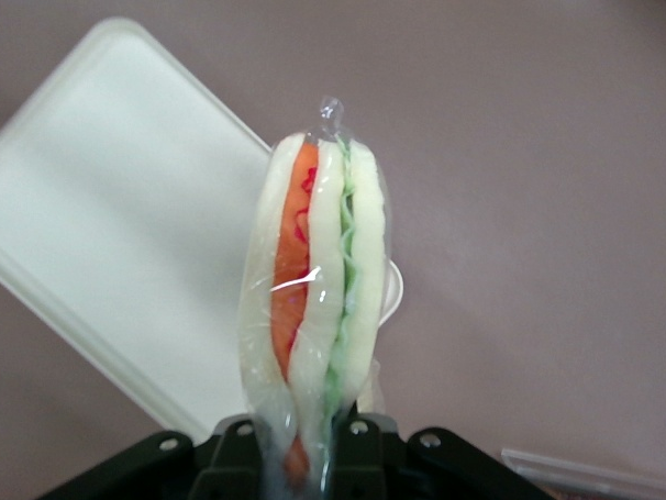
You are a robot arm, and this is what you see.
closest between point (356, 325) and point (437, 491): point (437, 491)
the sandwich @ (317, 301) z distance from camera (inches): 5.2
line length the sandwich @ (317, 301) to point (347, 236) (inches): 1.0
